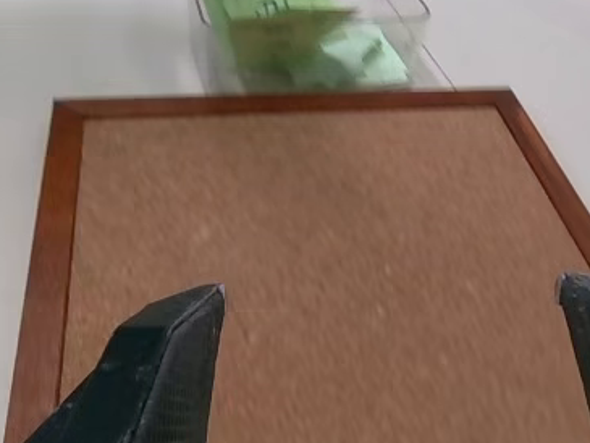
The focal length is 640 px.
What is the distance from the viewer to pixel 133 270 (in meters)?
0.299

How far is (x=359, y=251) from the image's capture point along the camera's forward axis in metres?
0.319

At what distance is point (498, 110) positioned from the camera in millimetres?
418

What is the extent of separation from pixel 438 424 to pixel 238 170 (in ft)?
0.569

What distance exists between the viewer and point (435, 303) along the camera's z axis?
0.300 metres

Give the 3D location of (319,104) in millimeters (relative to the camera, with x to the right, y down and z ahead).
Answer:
(16, -74, 406)

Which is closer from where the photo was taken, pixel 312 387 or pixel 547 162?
pixel 312 387

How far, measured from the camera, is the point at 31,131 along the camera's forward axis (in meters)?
0.370

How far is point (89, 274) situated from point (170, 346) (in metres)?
0.233

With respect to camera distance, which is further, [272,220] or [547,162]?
[547,162]

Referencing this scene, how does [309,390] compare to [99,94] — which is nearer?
[309,390]

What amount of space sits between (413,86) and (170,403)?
1.286 feet

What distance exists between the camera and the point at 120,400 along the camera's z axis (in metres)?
0.068

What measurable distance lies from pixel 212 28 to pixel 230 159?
106 millimetres

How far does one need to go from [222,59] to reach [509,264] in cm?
22.8

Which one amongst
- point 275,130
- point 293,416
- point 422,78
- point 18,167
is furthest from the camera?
point 422,78

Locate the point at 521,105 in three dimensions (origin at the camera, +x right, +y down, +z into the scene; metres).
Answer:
(0.154, -0.078, 0.424)

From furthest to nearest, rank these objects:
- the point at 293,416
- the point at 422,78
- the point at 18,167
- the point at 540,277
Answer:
the point at 422,78
the point at 18,167
the point at 540,277
the point at 293,416

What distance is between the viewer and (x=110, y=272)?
297mm

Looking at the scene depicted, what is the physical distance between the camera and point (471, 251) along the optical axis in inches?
12.81

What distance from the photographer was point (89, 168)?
34.5cm

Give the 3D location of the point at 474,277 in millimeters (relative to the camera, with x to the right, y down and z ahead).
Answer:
(90, 28, 314)

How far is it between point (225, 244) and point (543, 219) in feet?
0.580
